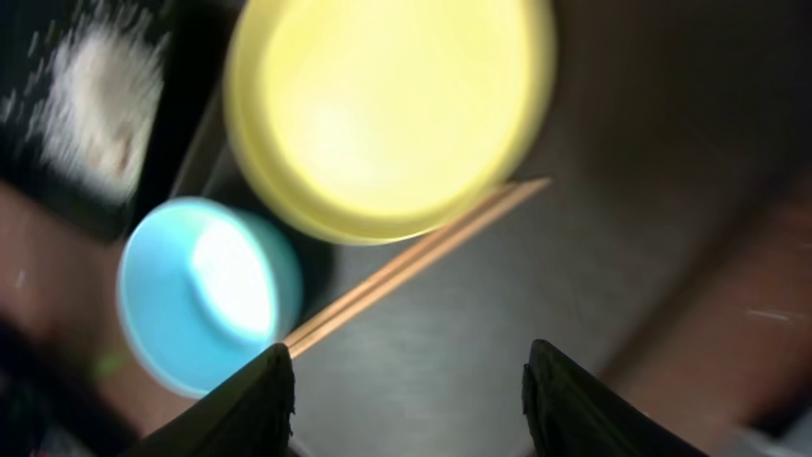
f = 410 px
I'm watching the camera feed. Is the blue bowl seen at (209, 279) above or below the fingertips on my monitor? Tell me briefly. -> In the image, the blue bowl seen at (209, 279) is above the fingertips.
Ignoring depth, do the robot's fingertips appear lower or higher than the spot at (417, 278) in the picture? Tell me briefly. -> In the picture, the robot's fingertips appear lower than the spot at (417, 278).
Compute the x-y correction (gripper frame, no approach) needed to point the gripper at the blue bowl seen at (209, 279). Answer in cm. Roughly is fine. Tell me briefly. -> Move 14 cm left and 9 cm down.
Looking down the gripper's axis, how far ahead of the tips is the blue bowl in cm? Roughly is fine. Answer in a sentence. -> The along-axis distance from the fingertips to the blue bowl works out to 18 cm.
